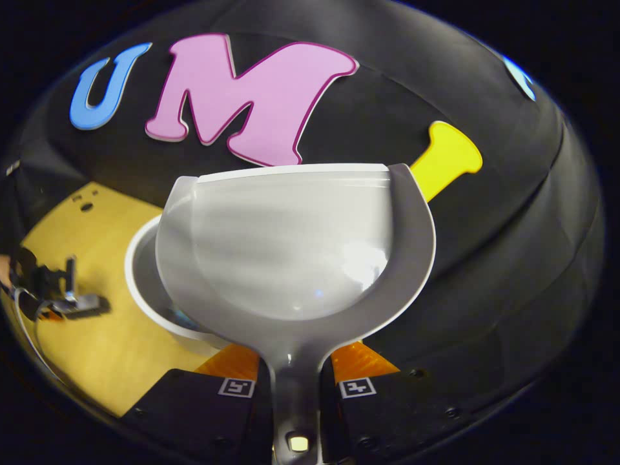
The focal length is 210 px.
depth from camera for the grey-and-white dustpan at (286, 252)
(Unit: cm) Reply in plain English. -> The distance between the lens and the grey-and-white dustpan at (286, 252) is 14.9 cm.
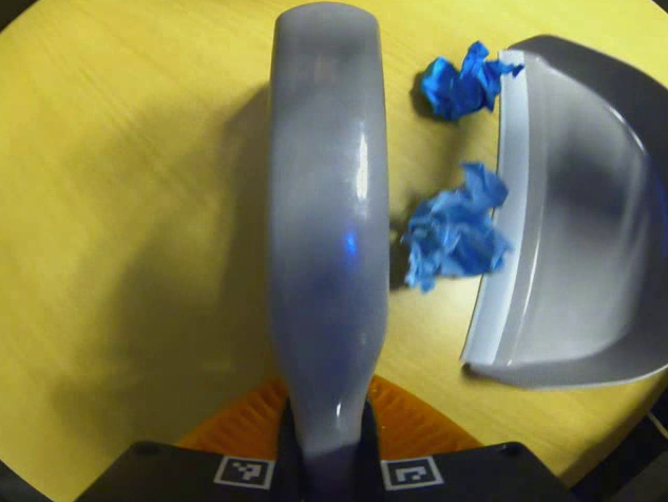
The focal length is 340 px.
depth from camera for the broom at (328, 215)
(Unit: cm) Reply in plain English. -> The distance between the lens and the broom at (328, 215) is 8.9 cm.
